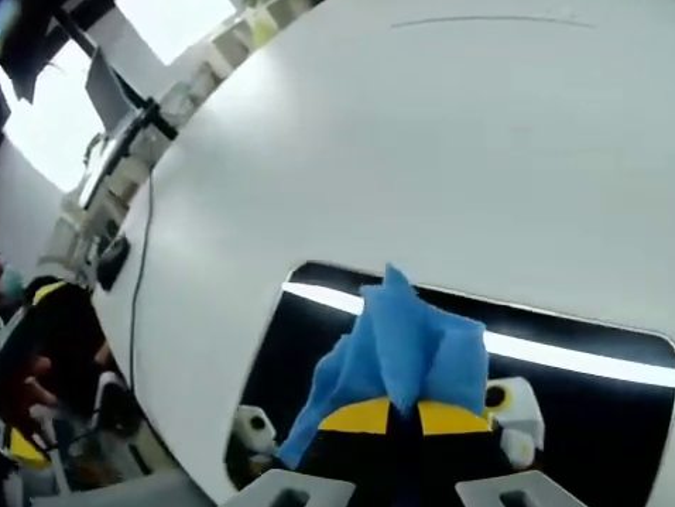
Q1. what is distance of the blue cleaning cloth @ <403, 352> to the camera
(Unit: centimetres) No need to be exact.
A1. Approx. 11 centimetres.

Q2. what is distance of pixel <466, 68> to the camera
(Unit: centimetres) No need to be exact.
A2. Approx. 22 centimetres.

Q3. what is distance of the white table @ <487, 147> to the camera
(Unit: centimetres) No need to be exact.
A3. Approx. 17 centimetres.

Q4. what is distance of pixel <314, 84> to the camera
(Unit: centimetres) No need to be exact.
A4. Approx. 34 centimetres.

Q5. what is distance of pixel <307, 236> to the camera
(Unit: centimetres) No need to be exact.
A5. Approx. 21 centimetres.

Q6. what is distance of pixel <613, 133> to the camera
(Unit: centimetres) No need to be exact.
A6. Approx. 13 centimetres.

